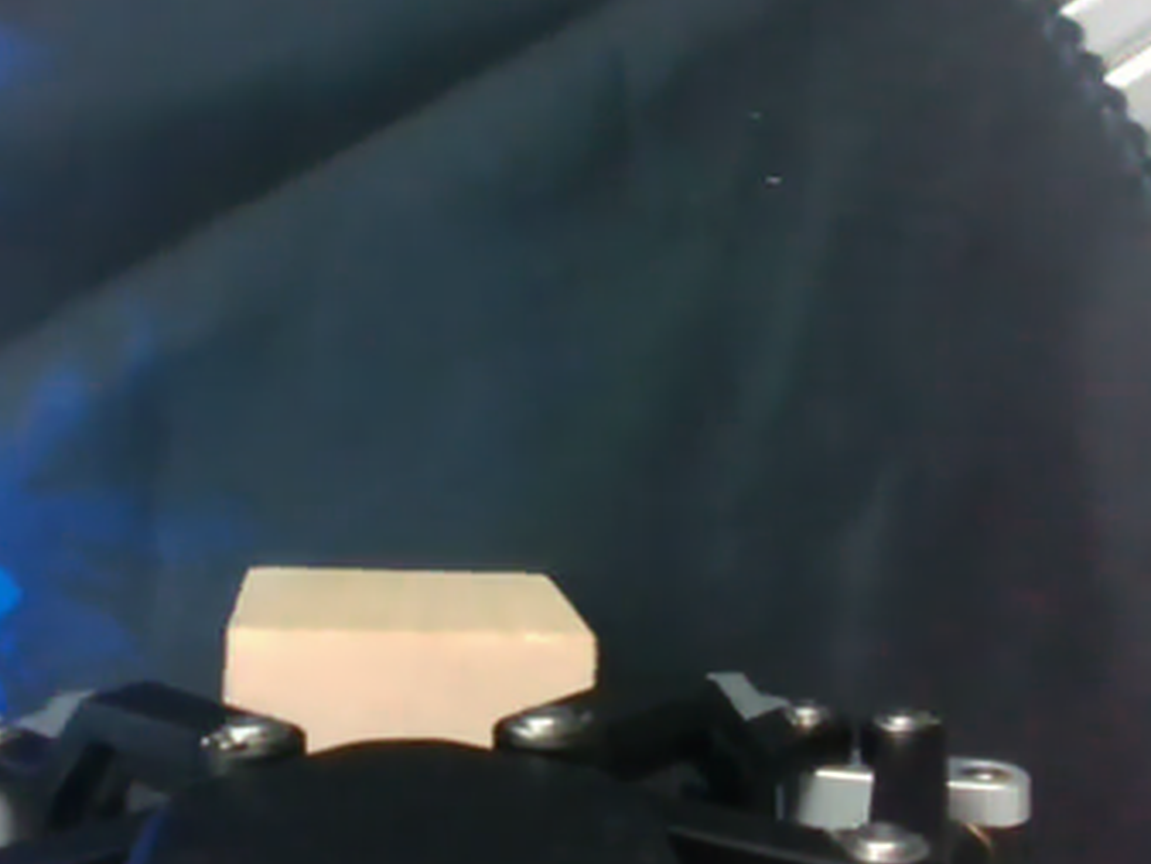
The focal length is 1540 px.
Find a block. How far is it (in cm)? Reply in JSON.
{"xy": [373, 653], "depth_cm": 24.6}
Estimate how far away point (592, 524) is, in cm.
30.9
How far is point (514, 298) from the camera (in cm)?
31.0
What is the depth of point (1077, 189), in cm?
31.7
